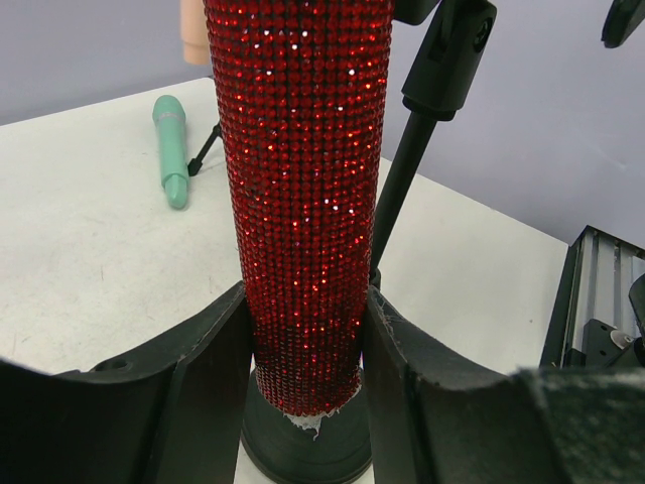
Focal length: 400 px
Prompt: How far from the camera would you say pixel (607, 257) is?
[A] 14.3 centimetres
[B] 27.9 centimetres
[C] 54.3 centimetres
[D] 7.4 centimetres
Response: [C]

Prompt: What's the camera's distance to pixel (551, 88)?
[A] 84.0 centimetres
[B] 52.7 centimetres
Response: [B]

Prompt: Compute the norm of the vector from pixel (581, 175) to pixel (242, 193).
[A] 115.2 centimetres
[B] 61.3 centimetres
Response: [B]

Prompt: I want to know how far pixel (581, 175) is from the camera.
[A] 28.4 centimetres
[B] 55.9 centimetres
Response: [B]

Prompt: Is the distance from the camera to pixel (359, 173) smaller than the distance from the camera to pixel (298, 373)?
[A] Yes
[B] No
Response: [A]

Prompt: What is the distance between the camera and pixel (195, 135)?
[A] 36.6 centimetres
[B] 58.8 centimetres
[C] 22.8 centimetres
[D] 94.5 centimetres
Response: [B]

